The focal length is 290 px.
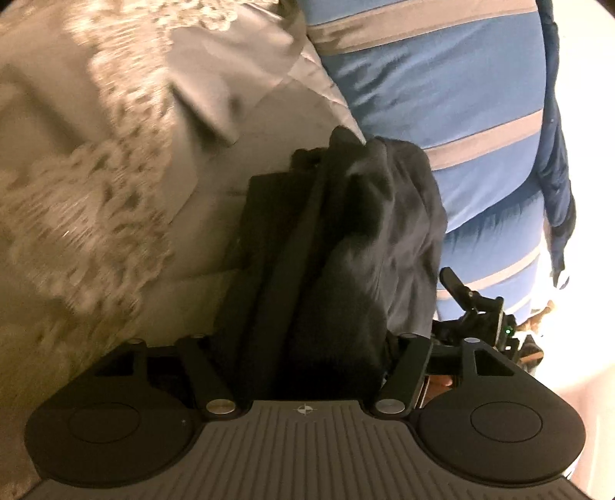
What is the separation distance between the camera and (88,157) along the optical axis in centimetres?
6.7

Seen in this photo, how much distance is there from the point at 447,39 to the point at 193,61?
24.7 centimetres

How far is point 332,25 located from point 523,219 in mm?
475

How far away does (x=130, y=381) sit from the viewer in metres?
0.061

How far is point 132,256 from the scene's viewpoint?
90mm

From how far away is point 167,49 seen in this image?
0.306 feet

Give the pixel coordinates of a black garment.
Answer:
(369, 239)

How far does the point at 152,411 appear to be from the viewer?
0.053 meters

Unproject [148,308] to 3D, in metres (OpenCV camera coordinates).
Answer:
(-0.061, 0.020, 0.098)

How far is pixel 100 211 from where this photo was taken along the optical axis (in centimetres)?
7.5

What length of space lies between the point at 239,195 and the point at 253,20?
0.135 m

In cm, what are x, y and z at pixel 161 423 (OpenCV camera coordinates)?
(-3.2, 3.8, 5.0)

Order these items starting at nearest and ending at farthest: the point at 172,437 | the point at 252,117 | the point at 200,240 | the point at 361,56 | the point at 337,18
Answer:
1. the point at 172,437
2. the point at 200,240
3. the point at 252,117
4. the point at 337,18
5. the point at 361,56

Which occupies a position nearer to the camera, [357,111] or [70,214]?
[70,214]

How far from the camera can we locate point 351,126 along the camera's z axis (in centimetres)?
30.2

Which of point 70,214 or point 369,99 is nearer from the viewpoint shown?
point 70,214

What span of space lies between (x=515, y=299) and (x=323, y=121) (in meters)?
0.693

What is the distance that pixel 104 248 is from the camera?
0.078 m
